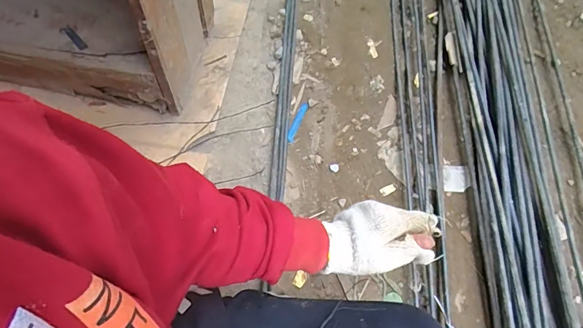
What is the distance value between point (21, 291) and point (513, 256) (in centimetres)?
71.1

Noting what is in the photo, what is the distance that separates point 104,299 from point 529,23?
108.6cm

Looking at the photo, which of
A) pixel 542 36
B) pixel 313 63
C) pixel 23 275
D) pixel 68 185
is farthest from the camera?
pixel 542 36

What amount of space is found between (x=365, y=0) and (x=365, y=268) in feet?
2.39

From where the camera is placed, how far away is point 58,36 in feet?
2.26

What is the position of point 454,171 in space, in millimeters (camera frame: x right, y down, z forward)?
(309, 14, 753)

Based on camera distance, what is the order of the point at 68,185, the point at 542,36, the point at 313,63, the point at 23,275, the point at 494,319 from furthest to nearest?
the point at 542,36
the point at 313,63
the point at 494,319
the point at 68,185
the point at 23,275

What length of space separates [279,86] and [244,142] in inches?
6.58

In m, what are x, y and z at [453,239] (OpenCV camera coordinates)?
(0.280, 0.130, 0.686)

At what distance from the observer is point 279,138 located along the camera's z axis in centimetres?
74.4

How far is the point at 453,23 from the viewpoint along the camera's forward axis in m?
0.92

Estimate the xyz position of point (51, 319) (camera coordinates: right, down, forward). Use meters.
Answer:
(-0.108, 0.070, 0.179)

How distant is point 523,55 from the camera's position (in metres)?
0.89

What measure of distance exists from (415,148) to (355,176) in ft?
0.46

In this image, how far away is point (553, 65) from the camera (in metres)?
0.91

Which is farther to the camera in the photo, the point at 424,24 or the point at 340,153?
the point at 424,24

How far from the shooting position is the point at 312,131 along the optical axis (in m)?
0.78

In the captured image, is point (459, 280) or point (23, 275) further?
point (459, 280)

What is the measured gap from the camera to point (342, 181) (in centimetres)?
73.7

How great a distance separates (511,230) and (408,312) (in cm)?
35.2

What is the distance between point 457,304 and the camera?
64.1 centimetres

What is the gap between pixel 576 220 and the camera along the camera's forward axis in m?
0.71

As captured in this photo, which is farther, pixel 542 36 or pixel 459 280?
pixel 542 36
